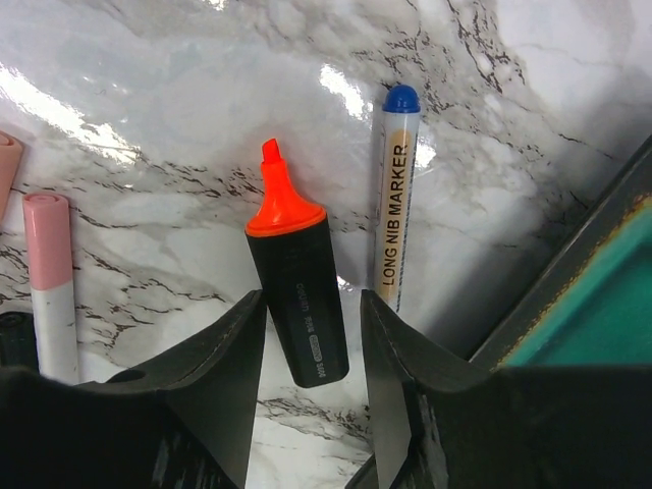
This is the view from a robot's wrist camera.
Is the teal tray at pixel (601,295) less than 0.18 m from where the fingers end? Yes.
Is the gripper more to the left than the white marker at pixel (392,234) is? Yes.
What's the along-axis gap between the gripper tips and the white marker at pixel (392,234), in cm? Something like 1.3 cm.
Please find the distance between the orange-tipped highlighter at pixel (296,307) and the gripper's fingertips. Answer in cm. About 0.9 cm straight-line.
